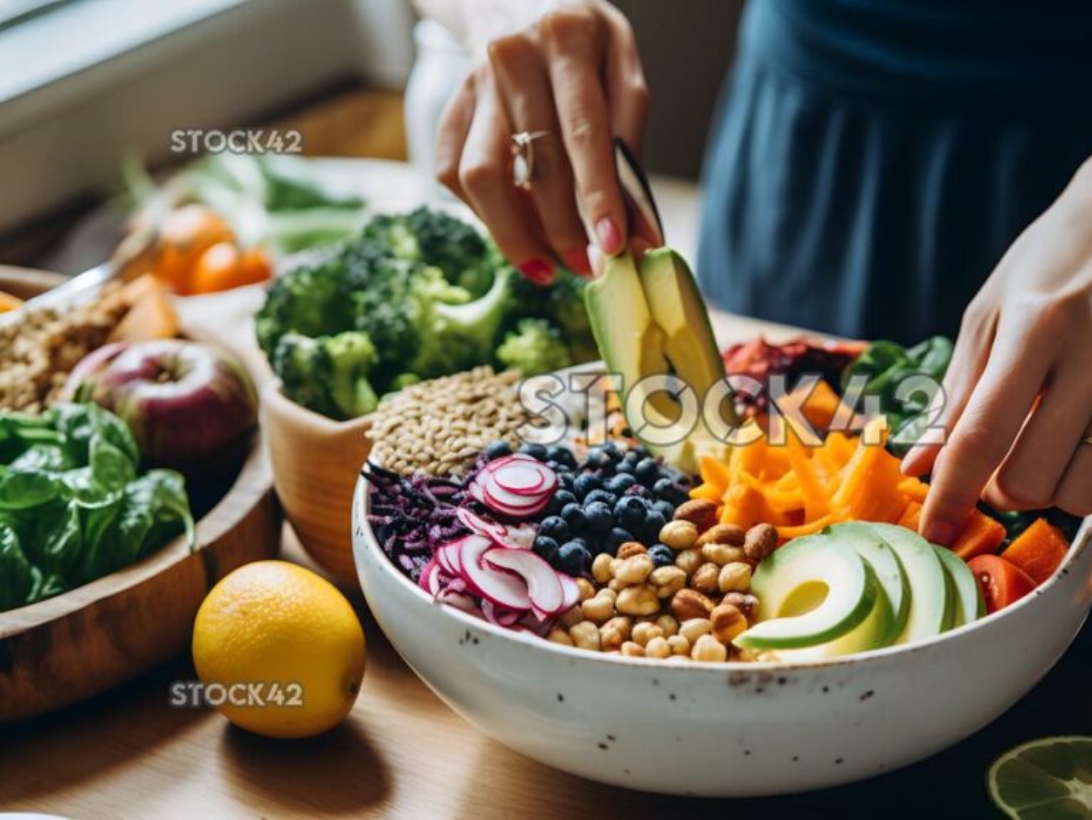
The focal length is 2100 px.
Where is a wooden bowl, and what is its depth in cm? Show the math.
Location: (316, 476)
Edge pixels: (270, 376), (347, 585)
Size in pixels = √((347 - 270)² + (585 - 376)²) = 223 px
Physical size ≈ 9.7 cm
Depth = focal length × physical size / size in pixels = 2100 × 9.7 / 223 = 91.3 cm
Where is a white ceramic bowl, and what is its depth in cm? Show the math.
Location: (732, 697)
Edge pixels: (393, 645), (1048, 669)
Size in pixels = √((1048 - 393)² + (669 - 645)²) = 655 px
Physical size ≈ 24.0 cm
Depth = focal length × physical size / size in pixels = 2100 × 24.0 / 655 = 76.9 cm
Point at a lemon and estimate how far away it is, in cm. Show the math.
Location: (279, 650)
Edge pixels: (223, 580), (337, 723)
Size in pixels = √((337 - 223)² + (723 - 580)²) = 183 px
Physical size ≈ 7.4 cm
Depth = focal length × physical size / size in pixels = 2100 × 7.4 / 183 = 84.9 cm
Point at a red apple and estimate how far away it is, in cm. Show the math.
Location: (173, 397)
Edge pixels: (76, 366), (254, 425)
Size in pixels = √((254 - 76)² + (425 - 366)²) = 188 px
Physical size ≈ 8.7 cm
Depth = focal length × physical size / size in pixels = 2100 × 8.7 / 188 = 97.2 cm
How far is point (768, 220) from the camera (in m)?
1.26
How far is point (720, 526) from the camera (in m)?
0.83
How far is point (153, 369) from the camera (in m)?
0.99
